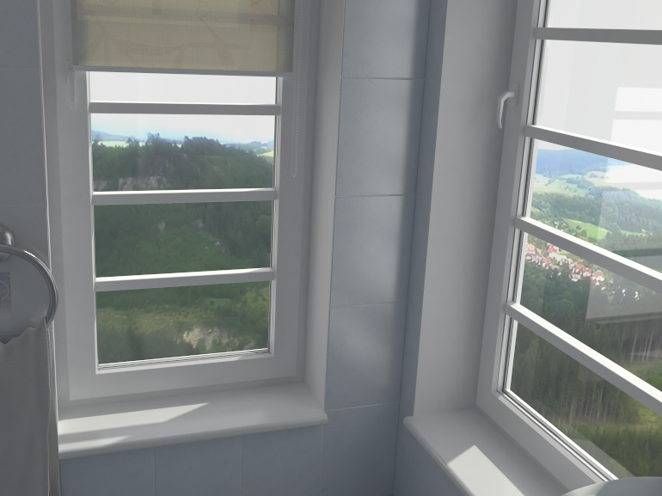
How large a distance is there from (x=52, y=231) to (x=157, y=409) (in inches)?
24.0

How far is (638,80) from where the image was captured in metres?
1.64

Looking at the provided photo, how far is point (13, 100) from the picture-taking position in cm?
181

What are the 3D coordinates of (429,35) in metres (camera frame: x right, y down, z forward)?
(0.27, -0.59, 2.10)

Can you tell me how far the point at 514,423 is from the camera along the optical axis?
7.05ft

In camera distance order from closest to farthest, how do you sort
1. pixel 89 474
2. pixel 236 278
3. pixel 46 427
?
pixel 46 427
pixel 89 474
pixel 236 278

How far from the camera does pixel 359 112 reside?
2.10 meters

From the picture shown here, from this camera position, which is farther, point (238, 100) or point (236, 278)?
point (236, 278)

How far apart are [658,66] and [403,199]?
0.84 meters

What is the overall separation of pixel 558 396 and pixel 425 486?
534 mm

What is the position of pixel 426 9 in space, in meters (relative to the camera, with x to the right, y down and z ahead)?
(0.26, -0.66, 2.08)

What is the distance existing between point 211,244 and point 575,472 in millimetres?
1182

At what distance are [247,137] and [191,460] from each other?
950mm

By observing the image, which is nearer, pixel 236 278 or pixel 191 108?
pixel 191 108

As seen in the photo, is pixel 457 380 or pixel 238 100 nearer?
pixel 238 100

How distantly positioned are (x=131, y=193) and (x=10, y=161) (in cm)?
38

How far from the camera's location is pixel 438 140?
2099mm

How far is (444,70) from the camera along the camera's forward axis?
2.05m

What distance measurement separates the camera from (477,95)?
210 cm

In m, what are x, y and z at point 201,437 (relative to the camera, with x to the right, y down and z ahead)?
(-0.37, 0.53, 2.18)

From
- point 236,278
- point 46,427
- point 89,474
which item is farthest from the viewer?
point 236,278

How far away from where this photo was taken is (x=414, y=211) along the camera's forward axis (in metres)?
2.24

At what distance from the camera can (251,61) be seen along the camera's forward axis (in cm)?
214
